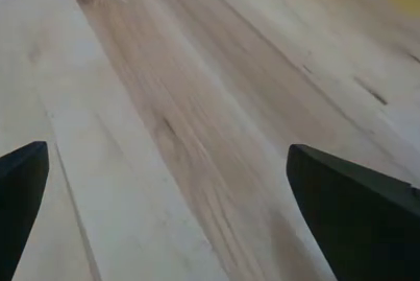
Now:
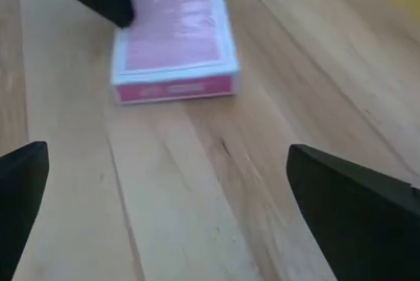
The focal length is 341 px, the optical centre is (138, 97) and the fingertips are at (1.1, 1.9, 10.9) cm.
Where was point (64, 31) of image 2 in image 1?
[1, 34]
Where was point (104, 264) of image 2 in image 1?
[59, 269]
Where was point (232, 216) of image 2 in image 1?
[181, 196]
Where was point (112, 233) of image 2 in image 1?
[64, 236]
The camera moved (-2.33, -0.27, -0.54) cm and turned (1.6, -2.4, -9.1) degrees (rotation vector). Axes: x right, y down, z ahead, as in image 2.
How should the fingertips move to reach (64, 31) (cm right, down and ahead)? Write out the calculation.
In image 1: (1, 34)
Lens distortion: small
With the camera's turn undone = (1, 34) rotated by (-1.6, 2.4, 9.1) degrees = (29, 25)
Disparity in x = 29 − 64 = -35 px
Pixels from centre = 29 − 138 = -109 px
Depth = (focal length × move right − pixels from centre × move ahead) / disparity = (341 × (-2.33) − (-109) × (-0.54)) / (-35) = (-794.53 − 58.86) / (-35) = -853.39 / (-35) = 24.4 cm
Right of the camera = (x − centre x) × depth / focal length = (64 − 138) × 24.4 / 341 = -5.3 cm
Down from the camera = (y − centre y) × depth / focal length = (31 − 97) × 24.4 / 341 = -4.7 cm
From the fingertips = (right, down, depth) − fingertips = (-5.3, -4.7, 24.4) − (1.1, 1.9, 10.9) = (-6.4, -6.6, 13.5) cm
Between the fingers? no
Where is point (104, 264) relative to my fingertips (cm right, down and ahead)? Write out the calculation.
In image 1: (59, 269)
Lens distortion: small
With the camera's turn undone = (59, 269) rotated by (-1.6, 2.4, 9.1) degrees = (46, 266)
Disparity in x = 46 − 104 = -58 px
Pixels from centre = 46 − 138 = -92 px
Depth = (focal length × move right − pixels from centre × move ahead) / disparity = (341 × (-2.33) − (-92) × (-0.54)) / (-58) = (-794.53 − 49.68) / (-58) = -844.21 / (-58) = 14.6 cm
Right of the camera = (x − centre x) × depth / focal length = (104 − 138) × 14.6 / 341 = -1.5 cm
Down from the camera = (y − centre y) × depth / focal length = (264 − 97) × 14.6 / 341 = 7.2 cm
From the fingertips = (right, down, depth) − fingertips = (-1.5, 7.2, 14.6) − (1.1, 1.9, 10.9) = (-2.6, 5.3, 3.7) cm
Between the fingers? no
